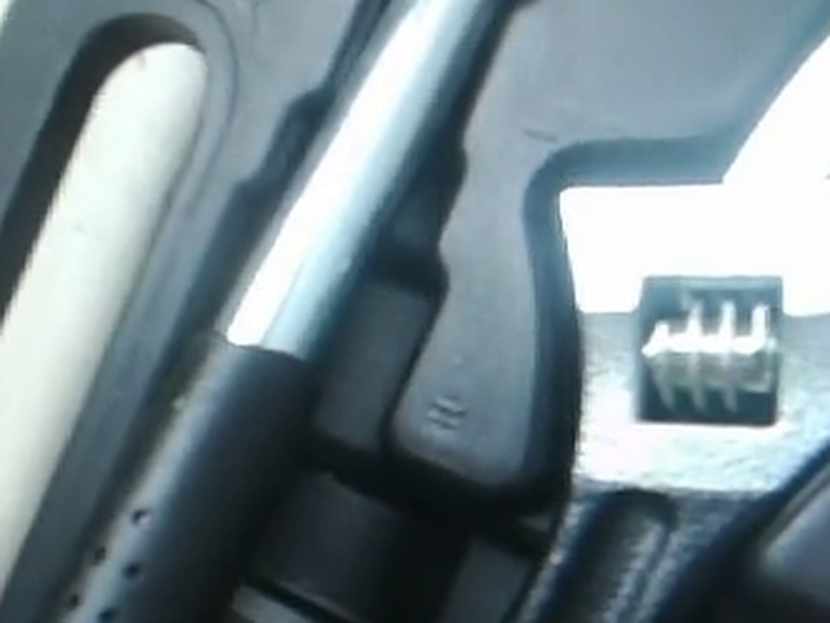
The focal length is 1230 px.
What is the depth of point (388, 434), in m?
0.15
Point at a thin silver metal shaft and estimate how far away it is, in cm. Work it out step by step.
Pixel: (438, 18)
Endpoints: (334, 110), (418, 154)
Size in the image = √((418 - 334)² + (154 - 110)²) = 95 px
Real size ≈ 1.1 cm
Distance from the camera = focal length × real size / size in the image = 1230 × 1.1 / 95 = 14.2 cm
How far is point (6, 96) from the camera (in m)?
0.17
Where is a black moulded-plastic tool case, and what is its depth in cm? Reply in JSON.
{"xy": [648, 43], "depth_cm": 14.1}
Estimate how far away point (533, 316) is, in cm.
14.3
